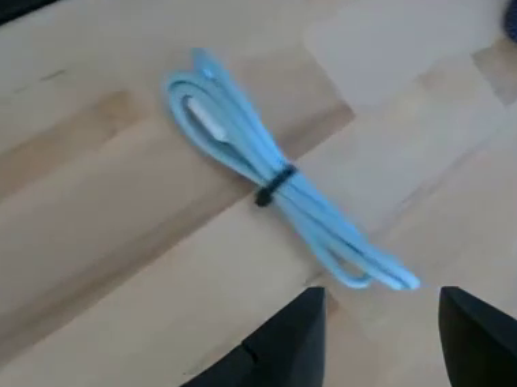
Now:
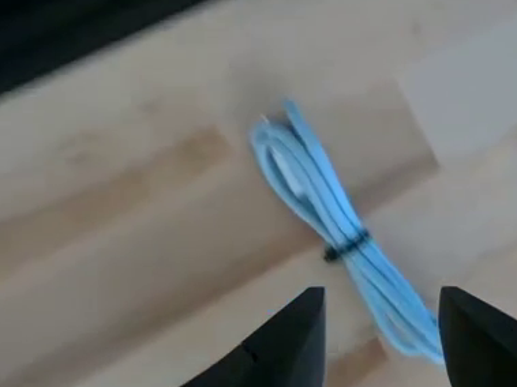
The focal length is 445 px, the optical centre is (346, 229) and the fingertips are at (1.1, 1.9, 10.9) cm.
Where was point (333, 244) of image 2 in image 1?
[262, 183]
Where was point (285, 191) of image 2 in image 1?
[206, 139]
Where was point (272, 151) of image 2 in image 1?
[187, 101]
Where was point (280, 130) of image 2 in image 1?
[194, 75]
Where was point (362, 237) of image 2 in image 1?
[290, 170]
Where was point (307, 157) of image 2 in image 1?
[226, 98]
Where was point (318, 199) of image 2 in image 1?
[242, 139]
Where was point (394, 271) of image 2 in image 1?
[328, 203]
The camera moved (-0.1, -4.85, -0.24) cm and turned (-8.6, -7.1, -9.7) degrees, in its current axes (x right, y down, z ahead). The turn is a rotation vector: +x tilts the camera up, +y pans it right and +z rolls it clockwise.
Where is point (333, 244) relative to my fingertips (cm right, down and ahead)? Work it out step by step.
In image 1: (262, 183)
Lens distortion: small
With the camera's turn undone = (262, 183) rotated by (8.6, 7.1, 9.7) degrees = (331, 106)
Parallax in y = 106 - 244 = -138 px
Pixels from centre = 106 - 229 = -123 px
Depth = (focal length * move down - pixels from centre * move ahead) / parallax = (445 * (-4.85) - (-123) * (-0.24)) / (-138) = (-2158.25 - 29.52) / (-138) = -2187.77 / (-138) = 15.9 cm
Right of the camera = (x - centre x) * depth / focal length = (333 - 346) * 15.9 / 445 = -0.5 cm
Down from the camera = (y - centre y) * depth / focal length = (244 - 229) * 15.9 / 445 = 0.5 cm
From the fingertips = (right, down, depth) - fingertips = (-0.5, 0.5, 15.9) - (1.1, 1.9, 10.9) = (-1.6, -1.4, 5.0) cm
Between the fingers? no
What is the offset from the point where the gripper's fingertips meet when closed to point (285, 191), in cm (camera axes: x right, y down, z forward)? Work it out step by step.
In image 1: (206, 139)
Lens distortion: small
With the camera's turn undone = (206, 139) rotated by (8.6, 7.1, 9.7) degrees = (282, 52)
Parallax in y = 52 - 191 = -139 px
Pixels from centre = 52 - 229 = -177 px
Depth = (focal length * move down - pixels from centre * move ahead) / parallax = (445 * (-4.85) - (-177) * (-0.24)) / (-139) = (-2158.25 - 42.48) / (-139) = -2200.73 / (-139) = 15.8 cm
Right of the camera = (x - centre x) * depth / focal length = (285 - 346) * 15.8 / 445 = -2.2 cm
Down from the camera = (y - centre y) * depth / focal length = (191 - 229) * 15.8 / 445 = -1.3 cm
From the fingertips = (right, down, depth) - fingertips = (-2.2, -1.3, 15.8) - (1.1, 1.9, 10.9) = (-3.3, -3.2, 4.9) cm
Between the fingers? no
